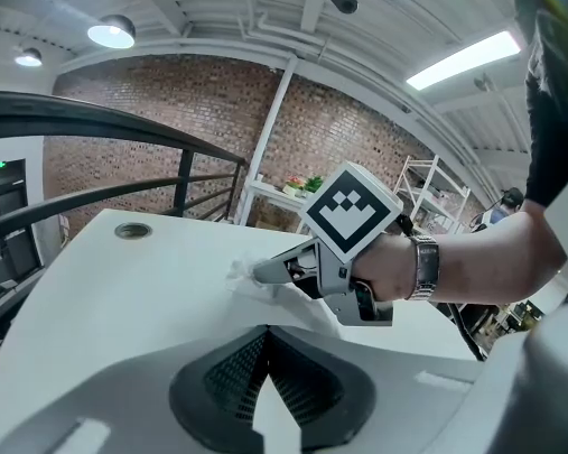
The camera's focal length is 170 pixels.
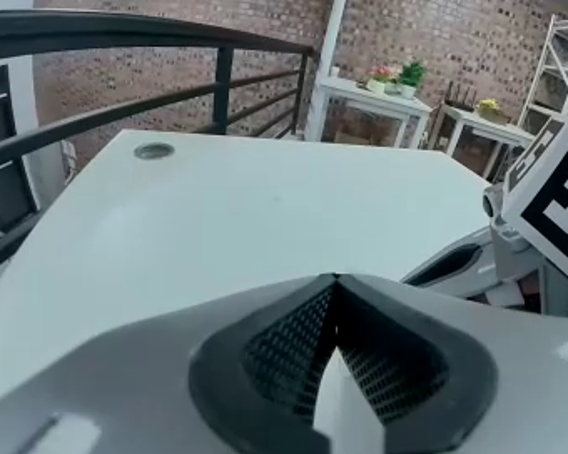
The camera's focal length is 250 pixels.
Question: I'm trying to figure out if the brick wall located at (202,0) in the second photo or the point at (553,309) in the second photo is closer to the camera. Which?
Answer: The point at (553,309) in the second photo

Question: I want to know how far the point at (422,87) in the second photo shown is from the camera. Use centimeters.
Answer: 191.2 cm

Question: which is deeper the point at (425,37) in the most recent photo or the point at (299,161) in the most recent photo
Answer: The point at (425,37) in the most recent photo

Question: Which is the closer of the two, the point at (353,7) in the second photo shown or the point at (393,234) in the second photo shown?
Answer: The point at (393,234) in the second photo shown

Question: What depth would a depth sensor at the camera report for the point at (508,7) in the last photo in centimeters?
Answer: 115.5 cm

